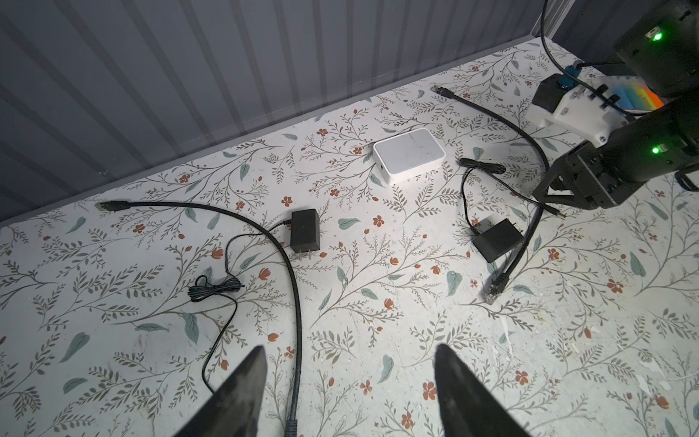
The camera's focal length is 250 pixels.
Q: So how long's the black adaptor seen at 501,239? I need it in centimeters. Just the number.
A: 5.4
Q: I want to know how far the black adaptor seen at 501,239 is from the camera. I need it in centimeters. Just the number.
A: 32.1
